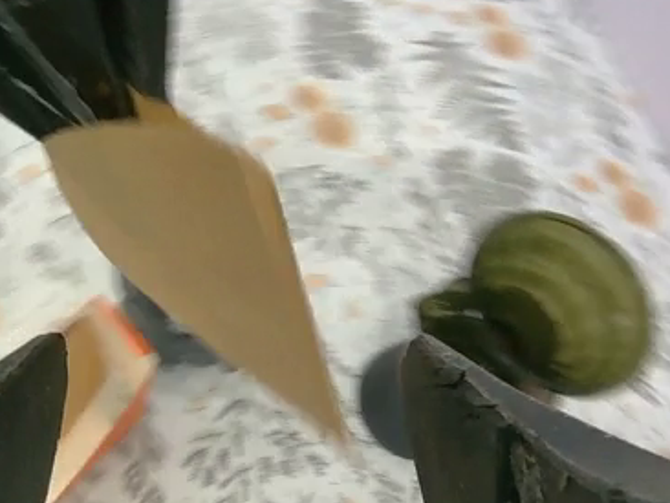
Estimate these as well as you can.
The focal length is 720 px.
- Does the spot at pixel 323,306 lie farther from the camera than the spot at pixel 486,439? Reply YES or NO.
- YES
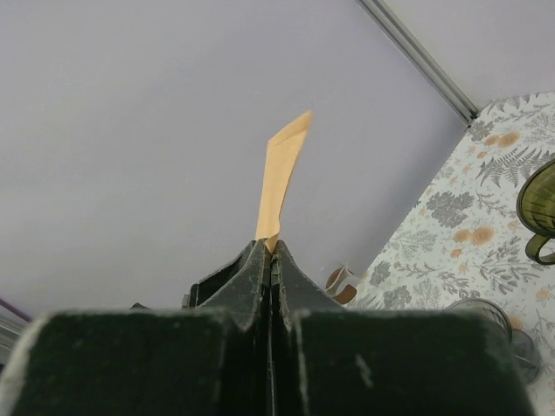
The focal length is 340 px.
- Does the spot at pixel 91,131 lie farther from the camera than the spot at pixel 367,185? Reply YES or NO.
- NO
